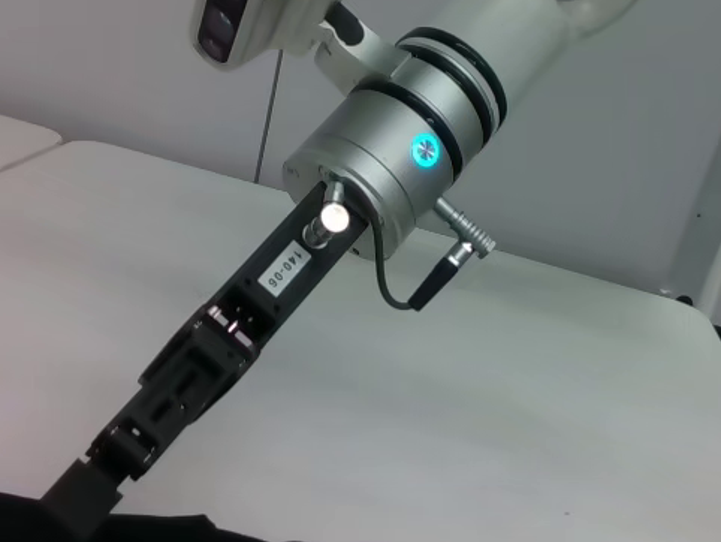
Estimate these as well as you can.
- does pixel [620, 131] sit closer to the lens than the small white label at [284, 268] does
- no
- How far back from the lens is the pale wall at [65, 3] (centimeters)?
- I'd say 79.3 centimeters.
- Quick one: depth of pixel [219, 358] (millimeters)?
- Depth: 329 millimeters.
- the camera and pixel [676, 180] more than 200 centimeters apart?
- no
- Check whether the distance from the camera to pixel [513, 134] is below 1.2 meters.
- yes
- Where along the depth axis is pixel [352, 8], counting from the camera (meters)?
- It's about 0.756 meters away.
